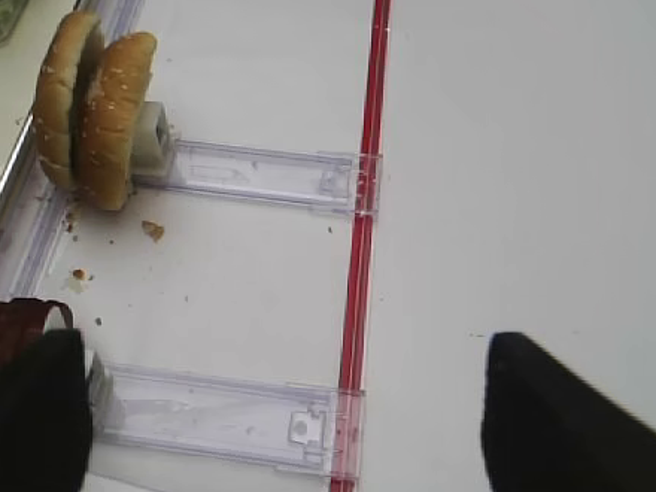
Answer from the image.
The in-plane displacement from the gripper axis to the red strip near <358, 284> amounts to 37 mm right and 107 mm down.
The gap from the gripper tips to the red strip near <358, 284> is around 251 mm.
